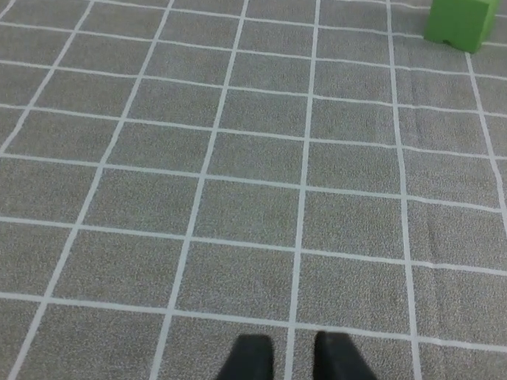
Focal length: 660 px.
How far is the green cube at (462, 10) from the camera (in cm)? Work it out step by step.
True size ≈ 3.7 cm
Edges: (432, 1), (493, 20)
Size in the image = √((493 − 432)² + (20 − 1)²) = 64 px
Distance from the camera = focal length × true size / size in the image = 660 × 3.7 / 64 = 38.2 cm
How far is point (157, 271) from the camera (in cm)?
26.9
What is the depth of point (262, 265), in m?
0.270
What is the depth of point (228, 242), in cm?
27.9
